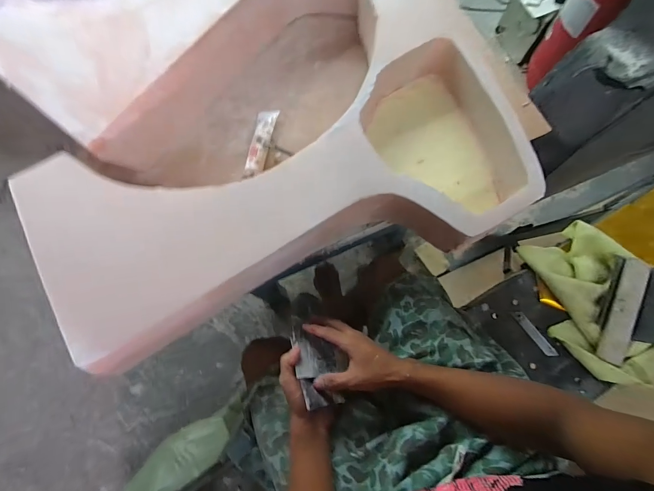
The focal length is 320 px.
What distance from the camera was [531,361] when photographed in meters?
0.619

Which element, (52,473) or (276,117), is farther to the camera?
(52,473)

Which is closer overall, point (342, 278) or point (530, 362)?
point (530, 362)

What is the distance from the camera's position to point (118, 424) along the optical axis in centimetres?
126.5

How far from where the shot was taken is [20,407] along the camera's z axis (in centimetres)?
134.4

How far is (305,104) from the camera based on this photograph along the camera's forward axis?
0.746 metres

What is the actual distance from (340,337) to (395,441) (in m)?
0.170

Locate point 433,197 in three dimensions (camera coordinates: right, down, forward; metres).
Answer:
(0.166, -0.074, 0.503)

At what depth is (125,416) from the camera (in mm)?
1267

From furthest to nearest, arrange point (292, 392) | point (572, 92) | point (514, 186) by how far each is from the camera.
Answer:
point (572, 92), point (514, 186), point (292, 392)

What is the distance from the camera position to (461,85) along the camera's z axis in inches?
24.31

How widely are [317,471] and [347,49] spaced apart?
2.785 feet

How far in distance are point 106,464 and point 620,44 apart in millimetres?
2068

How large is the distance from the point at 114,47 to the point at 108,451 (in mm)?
1410

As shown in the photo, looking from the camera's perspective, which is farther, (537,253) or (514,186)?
(537,253)

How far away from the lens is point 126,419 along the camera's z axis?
126.2 centimetres

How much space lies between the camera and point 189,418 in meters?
1.220

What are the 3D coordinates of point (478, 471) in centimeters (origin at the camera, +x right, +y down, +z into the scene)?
(20.1, 29.9, 42.9)

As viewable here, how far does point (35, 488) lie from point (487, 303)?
5.855 feet

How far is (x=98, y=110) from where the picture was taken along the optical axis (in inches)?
23.05

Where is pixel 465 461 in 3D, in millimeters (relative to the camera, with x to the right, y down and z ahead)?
(184, 288, 431)

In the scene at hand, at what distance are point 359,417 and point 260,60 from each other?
0.754 m

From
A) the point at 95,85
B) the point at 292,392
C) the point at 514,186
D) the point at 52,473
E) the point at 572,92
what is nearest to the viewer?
the point at 292,392
